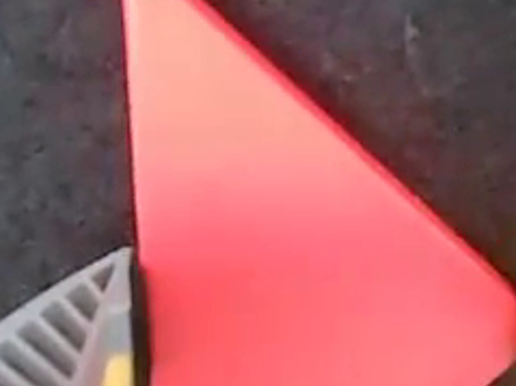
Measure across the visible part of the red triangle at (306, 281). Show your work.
Real size ≈ 4.1 cm
Endpoints: (146, 292), (491, 270)
Size in pixels = sqrt((491 - 146)^2 + (292 - 270)^2) = 346 px
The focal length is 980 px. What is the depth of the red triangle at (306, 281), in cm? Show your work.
Distance from the camera = focal length * real size / size in pixels = 980 * 4.1 / 346 = 11.6 cm
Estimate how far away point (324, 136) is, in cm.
10.9
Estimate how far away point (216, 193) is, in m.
0.111
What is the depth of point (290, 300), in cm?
11.6
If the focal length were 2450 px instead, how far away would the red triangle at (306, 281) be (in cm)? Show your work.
Distance from the camera = focal length * real size / size in pixels = 2450 * 4.1 / 346 = 29.0 cm
